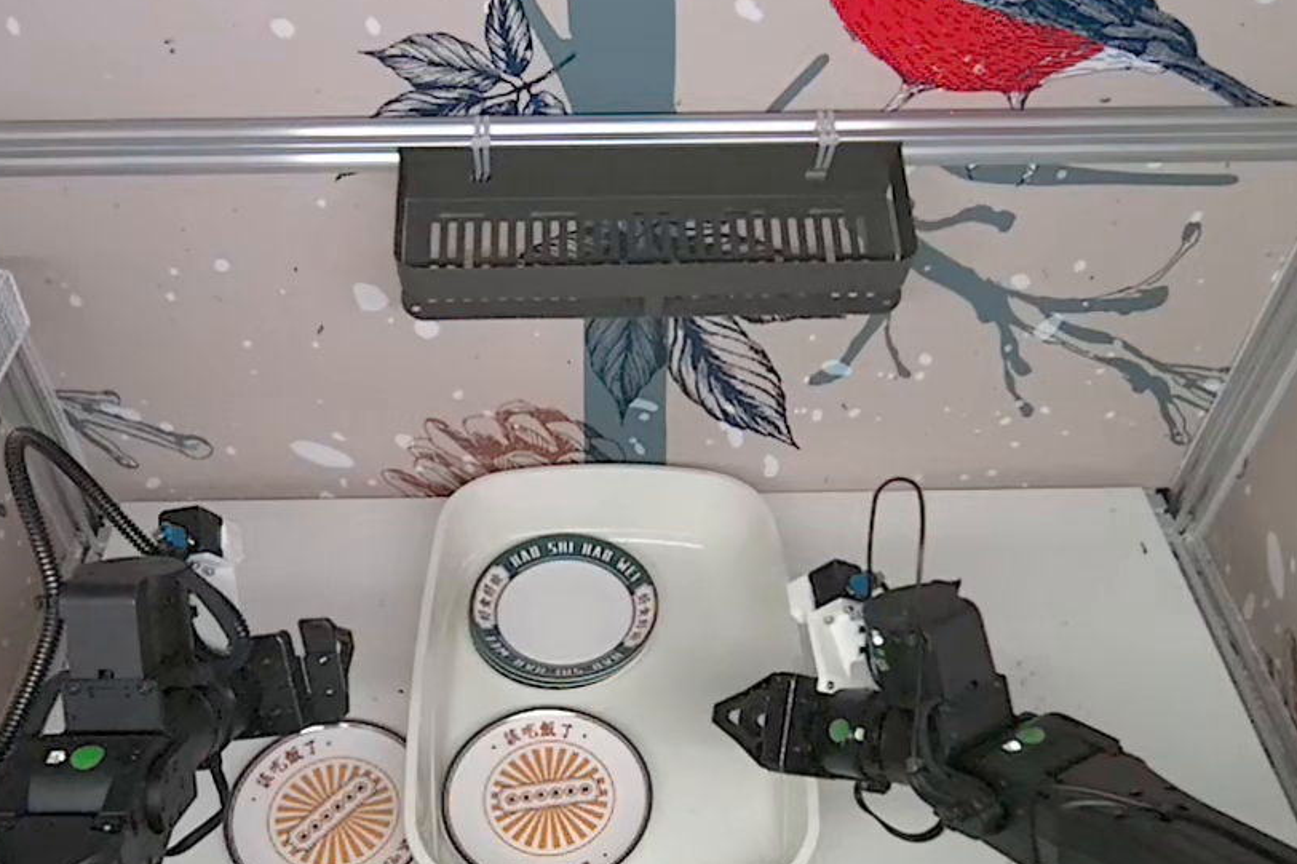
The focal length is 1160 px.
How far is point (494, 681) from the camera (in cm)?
107.9
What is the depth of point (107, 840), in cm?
52.8
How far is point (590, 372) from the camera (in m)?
1.163
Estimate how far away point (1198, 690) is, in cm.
109.2
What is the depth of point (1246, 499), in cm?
119.0
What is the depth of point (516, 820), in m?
0.977
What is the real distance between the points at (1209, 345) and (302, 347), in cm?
88.1
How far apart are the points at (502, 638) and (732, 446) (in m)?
0.336
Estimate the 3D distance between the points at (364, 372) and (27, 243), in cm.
31.6
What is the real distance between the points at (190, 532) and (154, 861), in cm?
21.9
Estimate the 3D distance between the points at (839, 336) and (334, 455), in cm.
53.1
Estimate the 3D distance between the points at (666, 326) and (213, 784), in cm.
64.1
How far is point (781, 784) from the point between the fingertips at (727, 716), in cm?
15.4
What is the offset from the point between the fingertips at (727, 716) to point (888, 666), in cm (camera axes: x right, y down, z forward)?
7.5, -4.6, -16.9
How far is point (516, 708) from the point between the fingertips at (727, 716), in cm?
25.0
